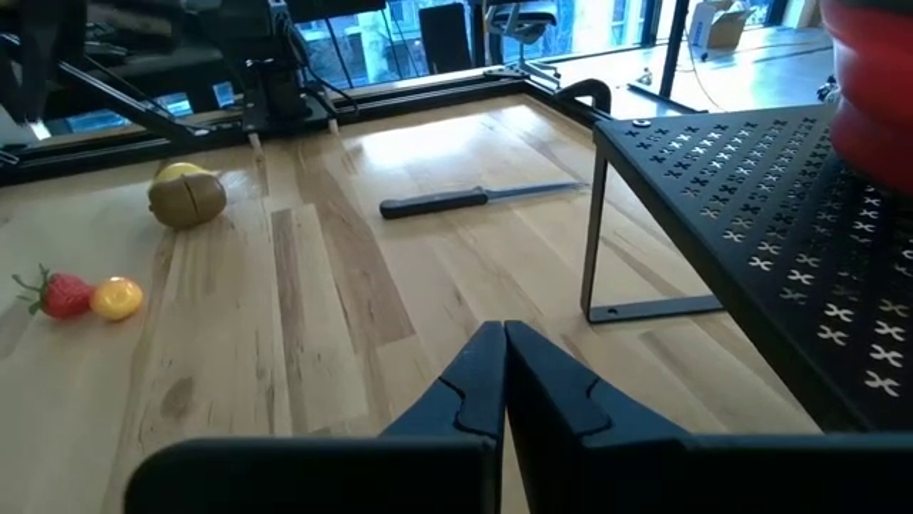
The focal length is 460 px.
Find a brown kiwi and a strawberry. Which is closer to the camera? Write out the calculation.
Brown kiwi: pixel (187, 203), depth ~ 44.0 cm
Strawberry: pixel (57, 291), depth ~ 34.2 cm
Compare the depths: 34.2 < 44.0
Closer: strawberry
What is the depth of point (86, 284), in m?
0.358
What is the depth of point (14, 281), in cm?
39.5
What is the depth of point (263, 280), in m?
0.380
